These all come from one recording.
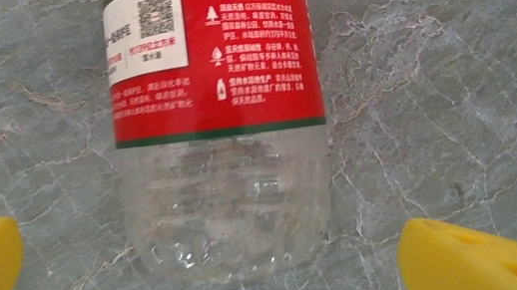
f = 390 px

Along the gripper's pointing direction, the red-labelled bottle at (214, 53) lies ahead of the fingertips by 29 mm.
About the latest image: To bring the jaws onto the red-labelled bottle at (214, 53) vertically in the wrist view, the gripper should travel 36 mm up.
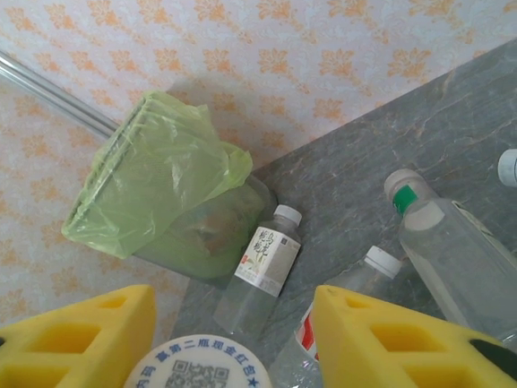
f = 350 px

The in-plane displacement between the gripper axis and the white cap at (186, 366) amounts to 11 mm to the left and 0 mm down.
